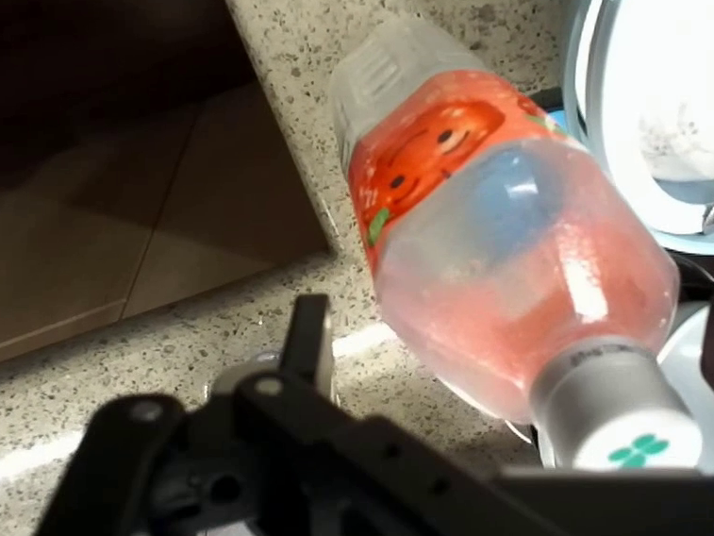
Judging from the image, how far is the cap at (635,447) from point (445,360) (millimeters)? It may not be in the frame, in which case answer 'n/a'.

Straight line: 60 millimeters.

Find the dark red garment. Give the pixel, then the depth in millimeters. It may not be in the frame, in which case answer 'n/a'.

n/a

